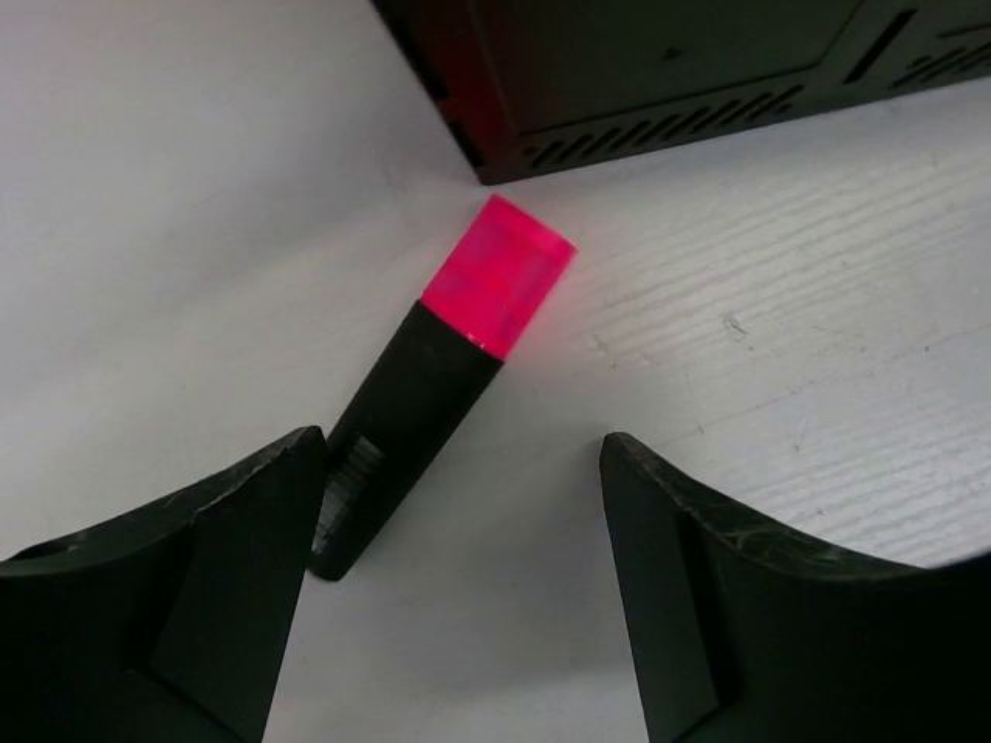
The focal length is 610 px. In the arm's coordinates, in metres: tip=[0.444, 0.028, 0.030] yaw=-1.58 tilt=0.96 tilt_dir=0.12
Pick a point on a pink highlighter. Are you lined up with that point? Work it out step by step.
Pink highlighter: at (435, 389)
Going straight down, the gripper lands at: (471, 443)
Error right in the image: about -0.005 m
Error up in the image: about 0.014 m
Image right, in the arm's axes = (cos(yaw), sin(yaw)) = (cos(-1.58), sin(-1.58)) = (-0.009, -1.000)
Image up, in the arm's axes = (-sin(yaw), cos(yaw)) = (1.000, -0.009)
Move = error right * image right + error up * image up = -0.005 * (-0.009, -1.000) + 0.014 * (1.000, -0.009) = (0.014, 0.005) m
Target = tip + move = (0.444, 0.028) + (0.014, 0.005) = (0.458, 0.033) m
Length of the move = sqrt(0.014^2 + 0.005^2) = 0.015 m
Lined up (within 0.02 m)? 0.015 < 0.02, so yes
